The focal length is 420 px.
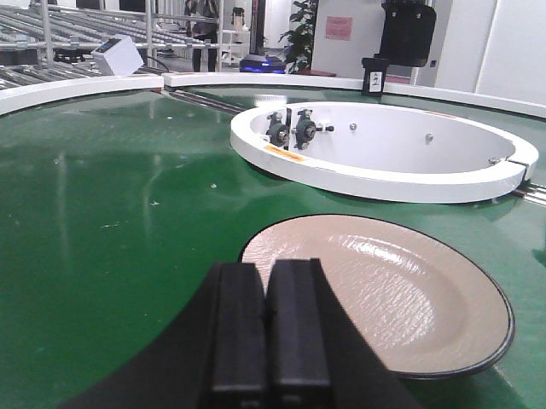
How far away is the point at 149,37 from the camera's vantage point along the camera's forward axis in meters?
2.11

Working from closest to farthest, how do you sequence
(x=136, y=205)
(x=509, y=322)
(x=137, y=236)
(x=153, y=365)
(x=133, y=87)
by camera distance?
(x=153, y=365) → (x=509, y=322) → (x=137, y=236) → (x=136, y=205) → (x=133, y=87)

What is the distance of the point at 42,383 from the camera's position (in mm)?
280

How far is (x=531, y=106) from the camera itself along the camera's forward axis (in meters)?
1.36

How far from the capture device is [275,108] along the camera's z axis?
1.00 metres

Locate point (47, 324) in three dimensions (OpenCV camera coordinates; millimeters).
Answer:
(-169, 105, 331)

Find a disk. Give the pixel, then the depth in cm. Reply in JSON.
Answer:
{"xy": [384, 290], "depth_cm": 37.5}

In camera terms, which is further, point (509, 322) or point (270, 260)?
point (270, 260)

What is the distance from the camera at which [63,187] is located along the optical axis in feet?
1.88

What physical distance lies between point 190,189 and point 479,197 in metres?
0.42

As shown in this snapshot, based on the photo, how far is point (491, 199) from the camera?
25.60 inches

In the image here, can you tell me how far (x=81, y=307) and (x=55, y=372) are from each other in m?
0.07

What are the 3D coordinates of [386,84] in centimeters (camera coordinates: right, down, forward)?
(46.5, -40.0, 160.2)

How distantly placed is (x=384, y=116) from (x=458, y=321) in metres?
0.87

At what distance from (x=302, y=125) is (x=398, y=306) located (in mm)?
746

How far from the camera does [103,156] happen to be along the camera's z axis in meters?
0.70

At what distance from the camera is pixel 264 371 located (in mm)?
81

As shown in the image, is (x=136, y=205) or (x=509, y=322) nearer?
(x=509, y=322)
